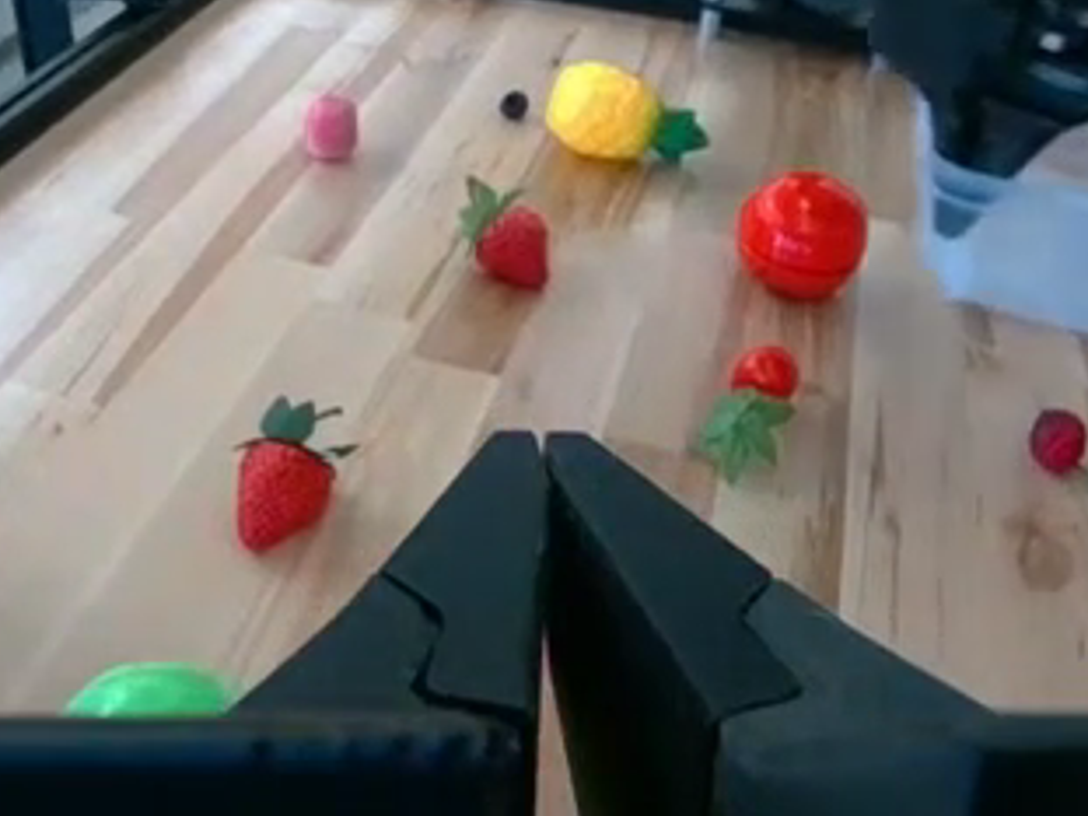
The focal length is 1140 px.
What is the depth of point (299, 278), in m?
0.493
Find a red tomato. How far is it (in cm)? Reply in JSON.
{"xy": [802, 229], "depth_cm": 47.0}
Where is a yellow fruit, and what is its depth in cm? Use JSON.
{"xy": [606, 113], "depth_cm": 56.0}
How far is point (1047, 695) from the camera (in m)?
0.335
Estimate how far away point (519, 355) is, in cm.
45.6
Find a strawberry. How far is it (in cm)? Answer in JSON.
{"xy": [288, 474], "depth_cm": 36.7}
